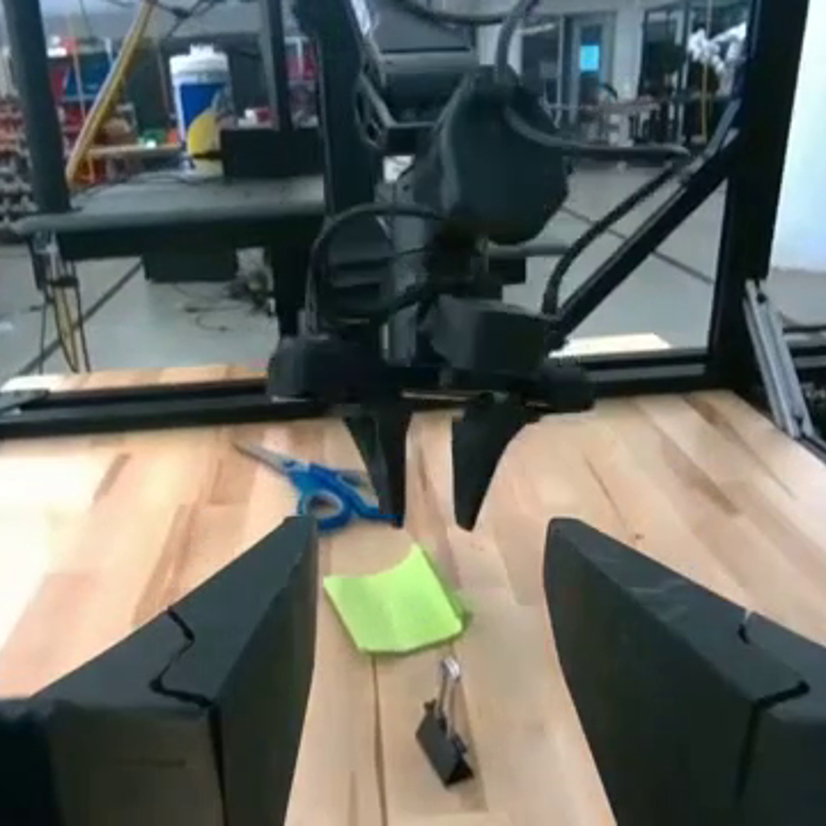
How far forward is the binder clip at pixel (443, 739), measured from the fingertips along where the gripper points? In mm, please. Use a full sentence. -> Ignoring sideways offset, the binder clip at pixel (443, 739) is ahead of the fingertips along the approach axis by 178 mm.
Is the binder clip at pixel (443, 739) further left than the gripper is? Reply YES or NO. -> NO
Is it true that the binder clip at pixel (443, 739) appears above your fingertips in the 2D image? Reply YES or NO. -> NO.
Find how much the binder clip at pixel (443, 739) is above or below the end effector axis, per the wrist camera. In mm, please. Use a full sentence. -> Viewed through the wrist-mounted camera, the binder clip at pixel (443, 739) is displaced vertically from the gripper's boresight by 203 mm down.
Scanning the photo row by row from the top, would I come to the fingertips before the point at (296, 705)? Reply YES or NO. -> YES.
